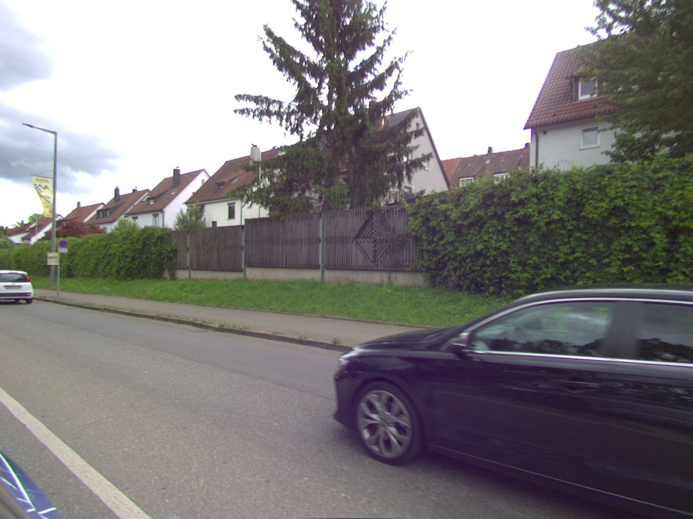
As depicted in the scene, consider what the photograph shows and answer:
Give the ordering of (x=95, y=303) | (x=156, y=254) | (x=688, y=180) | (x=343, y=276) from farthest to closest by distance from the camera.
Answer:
(x=156, y=254)
(x=95, y=303)
(x=343, y=276)
(x=688, y=180)

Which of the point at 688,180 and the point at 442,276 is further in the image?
the point at 442,276

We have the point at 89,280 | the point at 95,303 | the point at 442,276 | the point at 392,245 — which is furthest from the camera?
the point at 89,280

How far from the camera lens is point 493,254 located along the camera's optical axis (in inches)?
408

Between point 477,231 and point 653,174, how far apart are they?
3.86 m

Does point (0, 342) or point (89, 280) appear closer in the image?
point (0, 342)

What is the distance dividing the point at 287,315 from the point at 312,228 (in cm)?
414

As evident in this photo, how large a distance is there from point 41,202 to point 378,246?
95.4 feet

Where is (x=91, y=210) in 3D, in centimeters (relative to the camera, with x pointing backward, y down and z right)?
(-7621, -836, -4442)

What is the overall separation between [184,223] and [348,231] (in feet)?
97.6

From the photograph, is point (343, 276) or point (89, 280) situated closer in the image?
point (343, 276)

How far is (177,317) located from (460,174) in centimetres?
4886

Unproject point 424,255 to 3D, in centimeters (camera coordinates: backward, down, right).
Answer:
(-1290, -11, 234)

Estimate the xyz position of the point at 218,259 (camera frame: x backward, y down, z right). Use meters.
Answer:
(-20.64, 0.01, -6.06)

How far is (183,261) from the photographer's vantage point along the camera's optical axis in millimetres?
22962

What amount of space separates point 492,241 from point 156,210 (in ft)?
154

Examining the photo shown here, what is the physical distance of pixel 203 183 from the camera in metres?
52.2

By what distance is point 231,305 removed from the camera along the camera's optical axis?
15.6m

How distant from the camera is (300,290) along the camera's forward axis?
609 inches

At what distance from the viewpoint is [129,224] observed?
4981 cm

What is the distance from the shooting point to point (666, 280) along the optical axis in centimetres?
847

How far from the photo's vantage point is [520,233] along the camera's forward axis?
10.1m

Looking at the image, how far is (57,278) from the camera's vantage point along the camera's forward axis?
118 ft
